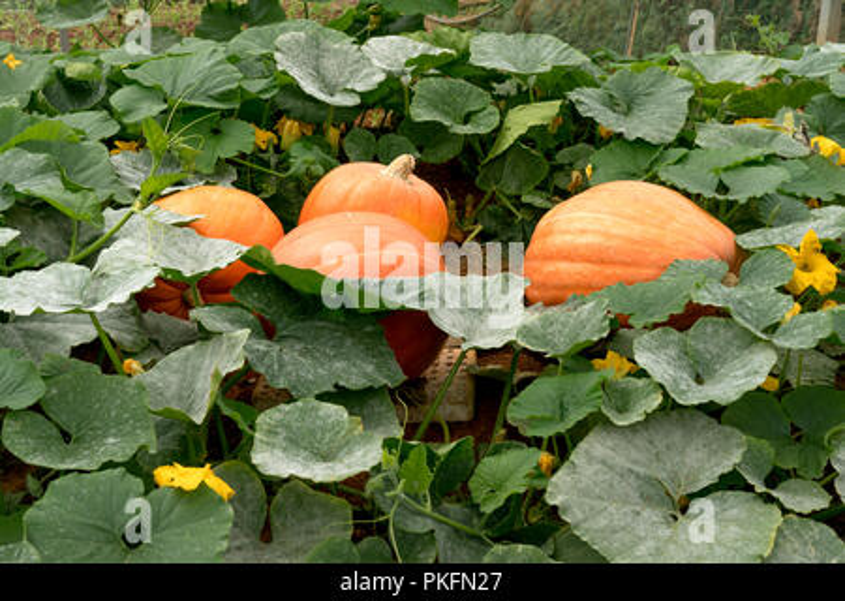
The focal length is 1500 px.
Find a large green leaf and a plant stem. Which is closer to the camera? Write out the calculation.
Large green leaf: pixel (656, 493), depth: about 211.3 cm
Plant stem: pixel (504, 399), depth: about 244.4 cm
Comparison: 211.3 < 244.4
Closer to the camera: large green leaf
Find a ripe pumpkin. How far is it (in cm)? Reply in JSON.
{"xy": [618, 239], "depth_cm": 270.1}
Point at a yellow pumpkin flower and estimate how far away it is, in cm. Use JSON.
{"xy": [192, 479], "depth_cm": 202.6}
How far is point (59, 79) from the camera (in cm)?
338.3
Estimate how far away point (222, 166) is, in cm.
315.6
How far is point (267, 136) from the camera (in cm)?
326.3
